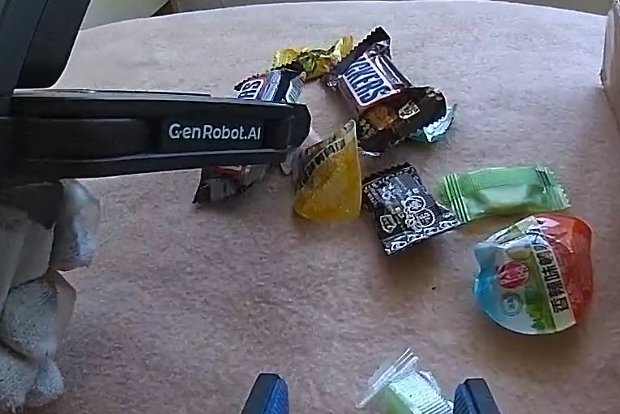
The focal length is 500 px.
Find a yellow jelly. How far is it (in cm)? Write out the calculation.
Location: (330, 176)
Edge pixels: (327, 137), (327, 222)
Size in pixels = 222 - 137 = 85 px
Physical size ≈ 3.3 cm
Distance from the camera = focal length × physical size / size in pixels = 500 × 3.3 / 85 = 19.4 cm
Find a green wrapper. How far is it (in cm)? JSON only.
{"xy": [505, 189], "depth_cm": 17.9}
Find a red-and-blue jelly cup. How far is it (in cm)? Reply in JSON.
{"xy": [537, 271], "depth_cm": 14.7}
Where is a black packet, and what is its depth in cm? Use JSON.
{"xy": [406, 209], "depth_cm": 17.5}
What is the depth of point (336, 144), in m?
0.187
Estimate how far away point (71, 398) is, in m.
0.160
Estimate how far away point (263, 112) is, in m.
0.141
